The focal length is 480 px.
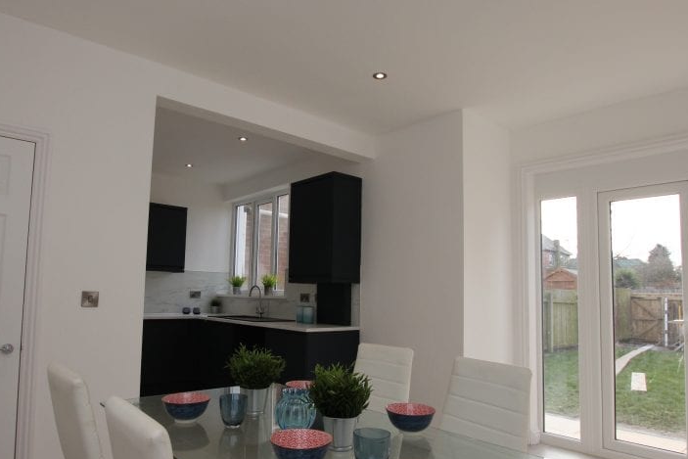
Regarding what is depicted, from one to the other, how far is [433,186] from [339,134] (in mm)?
975

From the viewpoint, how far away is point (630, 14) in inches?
108

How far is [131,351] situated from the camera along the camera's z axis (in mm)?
2962

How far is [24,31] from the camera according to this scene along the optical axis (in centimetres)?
274

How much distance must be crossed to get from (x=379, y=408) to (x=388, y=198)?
237 centimetres

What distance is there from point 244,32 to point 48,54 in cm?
116

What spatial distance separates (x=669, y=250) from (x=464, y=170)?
163cm

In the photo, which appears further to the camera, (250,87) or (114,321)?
(250,87)

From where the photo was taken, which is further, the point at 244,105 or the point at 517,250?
the point at 517,250

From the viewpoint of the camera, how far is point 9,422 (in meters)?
2.50

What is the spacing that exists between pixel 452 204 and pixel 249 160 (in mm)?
2698

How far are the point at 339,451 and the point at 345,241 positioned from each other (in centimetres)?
291

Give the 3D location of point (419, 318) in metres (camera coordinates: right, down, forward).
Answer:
(0.63, 0.76, 4.08)

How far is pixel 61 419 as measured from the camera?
4.85ft

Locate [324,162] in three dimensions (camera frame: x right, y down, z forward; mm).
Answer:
(-224, -720, 5320)

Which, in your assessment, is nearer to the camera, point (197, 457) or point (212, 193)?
point (197, 457)

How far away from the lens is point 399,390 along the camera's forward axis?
2490 mm

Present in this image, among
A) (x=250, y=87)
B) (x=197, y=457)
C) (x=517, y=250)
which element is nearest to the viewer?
(x=197, y=457)

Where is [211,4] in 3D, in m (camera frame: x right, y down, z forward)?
(-0.71, -1.20, 2.62)

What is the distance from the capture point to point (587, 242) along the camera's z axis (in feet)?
13.6

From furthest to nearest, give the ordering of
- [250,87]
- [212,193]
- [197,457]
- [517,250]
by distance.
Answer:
[212,193]
[517,250]
[250,87]
[197,457]

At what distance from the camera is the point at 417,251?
4.19 metres

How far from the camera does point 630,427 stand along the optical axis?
3805 millimetres
